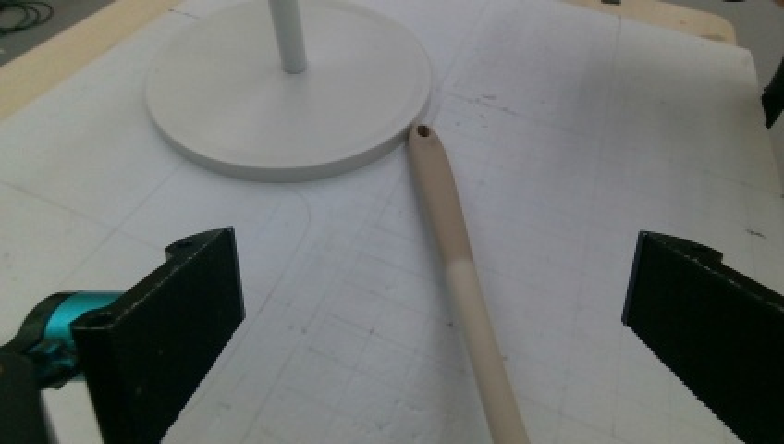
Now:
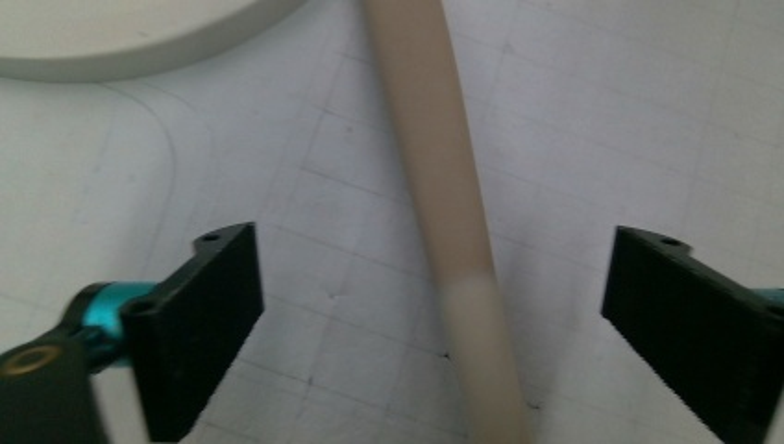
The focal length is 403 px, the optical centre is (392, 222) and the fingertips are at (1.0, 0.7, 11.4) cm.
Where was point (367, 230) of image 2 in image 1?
[407, 257]
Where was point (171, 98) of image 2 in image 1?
[312, 192]
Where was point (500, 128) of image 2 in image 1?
[479, 216]
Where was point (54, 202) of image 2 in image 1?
[245, 232]
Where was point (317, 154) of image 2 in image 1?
[383, 221]
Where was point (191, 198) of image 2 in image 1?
[316, 235]
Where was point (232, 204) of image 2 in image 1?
[336, 239]
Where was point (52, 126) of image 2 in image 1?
[252, 199]
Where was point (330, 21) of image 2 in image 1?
[393, 166]
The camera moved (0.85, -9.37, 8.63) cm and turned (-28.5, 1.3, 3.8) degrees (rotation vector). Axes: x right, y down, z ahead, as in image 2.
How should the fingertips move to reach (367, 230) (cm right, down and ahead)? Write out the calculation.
Same point in image 1: (407, 257)
Lens distortion: small
Without the rotation = (407, 257) rotated by (28.5, -1.3, -3.8) degrees = (394, 46)
Parallax in y = 46 - 230 = -184 px
Pixels from centre = 46 - 222 = -176 px
Depth = (focal length * move down - pixels from centre * move ahead) / parallax = (403 * (-9.37) - (-176) * 8.63) / (-184) = (-3776.11 - (-1518.88)) / (-184) = -2257.23 / (-184) = 12.3 cm
Right of the camera = (x - centre x) * depth / focal length = (367 - 392) * 12.3 / 403 = -0.8 cm
Down from the camera = (y - centre y) * depth / focal length = (230 - 222) * 12.3 / 403 = 0.2 cm
From the fingertips = (right, down, depth) - fingertips = (-0.8, 0.2, 12.3) - (1.0, 0.7, 11.4) = (-1.8, -0.5, 0.9) cm
Between the fingers? maybe
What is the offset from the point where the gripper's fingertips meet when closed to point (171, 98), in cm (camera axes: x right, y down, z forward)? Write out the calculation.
Same point in image 1: (312, 192)
Lens distortion: small
Without the rotation = (312, 192) rotated by (28.5, -1.3, -3.8) degrees = (277, -31)
Parallax in y = -31 - 98 = -129 px
Pixels from centre = -31 - 222 = -253 px
Depth = (focal length * move down - pixels from centre * move ahead) / parallax = (403 * (-9.37) - (-253) * 8.63) / (-129) = (-3776.11 - (-2183.39)) / (-129) = -1592.72 / (-129) = 12.3 cm
Right of the camera = (x - centre x) * depth / focal length = (171 - 392) * 12.3 / 403 = -6.7 cm
Down from the camera = (y - centre y) * depth / focal length = (98 - 222) * 12.3 / 403 = -3.8 cm
From the fingertips = (right, down, depth) - fingertips = (-6.7, -3.8, 12.3) - (1.0, 0.7, 11.4) = (-7.7, -4.5, 0.9) cm
Between the fingers? no
